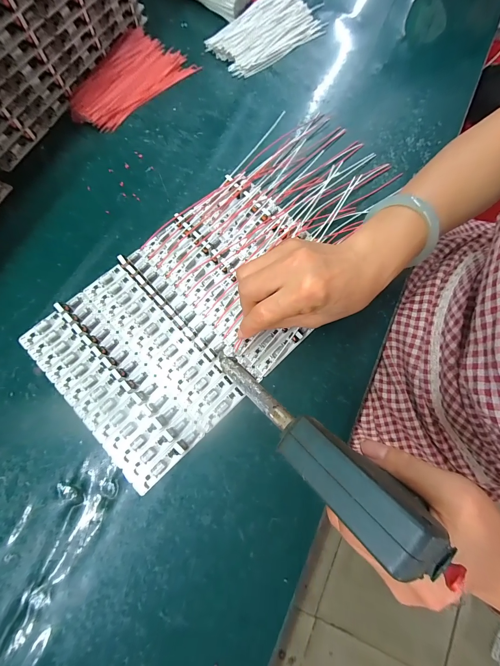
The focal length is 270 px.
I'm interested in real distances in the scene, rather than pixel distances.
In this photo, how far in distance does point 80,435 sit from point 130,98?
391 millimetres

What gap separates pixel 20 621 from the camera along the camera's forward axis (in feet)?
0.708

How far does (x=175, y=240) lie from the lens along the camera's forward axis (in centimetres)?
29.1

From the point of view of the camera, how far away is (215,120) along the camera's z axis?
0.342 meters

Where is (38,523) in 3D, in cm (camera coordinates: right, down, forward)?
(-18.2, 16.5, 23.4)

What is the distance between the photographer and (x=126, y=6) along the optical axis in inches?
13.46

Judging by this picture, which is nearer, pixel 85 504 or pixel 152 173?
pixel 85 504

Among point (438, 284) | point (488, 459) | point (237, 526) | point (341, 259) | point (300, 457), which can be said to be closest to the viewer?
point (300, 457)

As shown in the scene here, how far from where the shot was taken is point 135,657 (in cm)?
21.3

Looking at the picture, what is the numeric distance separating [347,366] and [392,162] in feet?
0.866

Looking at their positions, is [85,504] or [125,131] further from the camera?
[125,131]

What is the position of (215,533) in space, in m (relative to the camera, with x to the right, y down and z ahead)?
(-0.030, 0.173, 0.233)

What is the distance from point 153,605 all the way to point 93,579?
0.054 meters

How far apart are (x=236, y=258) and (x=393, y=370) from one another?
9.04 inches

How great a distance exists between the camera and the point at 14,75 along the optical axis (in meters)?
0.276

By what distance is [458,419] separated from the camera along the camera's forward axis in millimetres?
282

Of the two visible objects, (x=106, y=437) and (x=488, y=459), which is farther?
(x=488, y=459)

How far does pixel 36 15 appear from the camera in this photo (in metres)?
0.268

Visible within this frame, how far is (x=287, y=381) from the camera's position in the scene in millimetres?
268

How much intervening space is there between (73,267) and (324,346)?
27.5 centimetres

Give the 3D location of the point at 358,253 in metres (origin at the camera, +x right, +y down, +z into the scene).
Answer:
(0.090, -0.066, 0.224)

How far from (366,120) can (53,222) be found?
1.321 feet

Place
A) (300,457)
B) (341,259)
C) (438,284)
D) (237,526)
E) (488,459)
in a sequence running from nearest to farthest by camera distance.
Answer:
(300,457), (341,259), (237,526), (488,459), (438,284)
